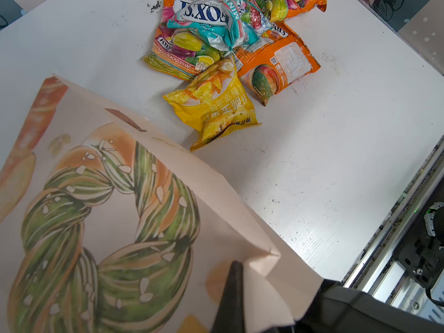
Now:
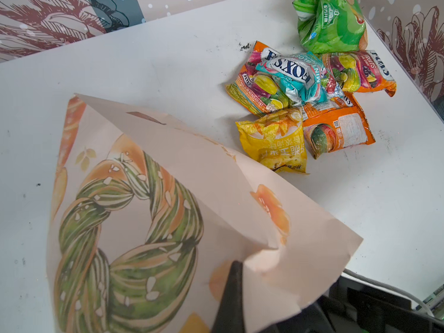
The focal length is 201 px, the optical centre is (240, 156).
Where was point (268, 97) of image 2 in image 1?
[194, 55]
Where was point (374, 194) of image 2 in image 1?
[331, 121]
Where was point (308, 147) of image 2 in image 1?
[253, 96]
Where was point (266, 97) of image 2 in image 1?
[192, 56]
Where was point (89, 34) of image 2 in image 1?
out of view
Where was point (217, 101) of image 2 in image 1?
[143, 79]
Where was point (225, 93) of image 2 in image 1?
[147, 68]
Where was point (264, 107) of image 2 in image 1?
[194, 69]
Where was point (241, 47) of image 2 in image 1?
[151, 7]
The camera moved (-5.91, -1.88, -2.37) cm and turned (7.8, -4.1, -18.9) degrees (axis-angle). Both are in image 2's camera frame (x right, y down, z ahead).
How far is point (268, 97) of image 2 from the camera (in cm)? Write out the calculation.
Same point in image 1: (194, 55)
Lens distortion: small, but non-square pixels can throw off triangulation
Estimated depth ≈ 38.4 cm
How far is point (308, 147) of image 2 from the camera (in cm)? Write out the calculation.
Same point in image 1: (253, 96)
Lens distortion: small
With the camera's turn undone = (253, 96) rotated by (-7.8, 4.1, 18.9) degrees = (281, 133)
Disparity in x = 281 - 308 = -27 px
Pixels from centre = 281 - 240 = 41 px
Depth = (focal length · move right - pixels from centre · move ahead) / disparity = (201 · (-5.91) - 41 · (-2.37)) / (-27) = (-1187.91 - (-97.17)) / (-27) = -1090.74 / (-27) = 40.4 cm
